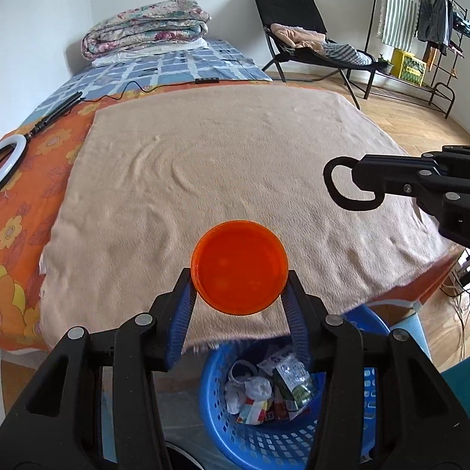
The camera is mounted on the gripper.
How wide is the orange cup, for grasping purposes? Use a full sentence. Width-wise, the orange cup comes in at 46 millimetres.
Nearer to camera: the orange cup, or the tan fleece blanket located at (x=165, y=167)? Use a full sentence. Weighing the orange cup against the tan fleece blanket located at (x=165, y=167) for camera distance, the nearer is the orange cup.
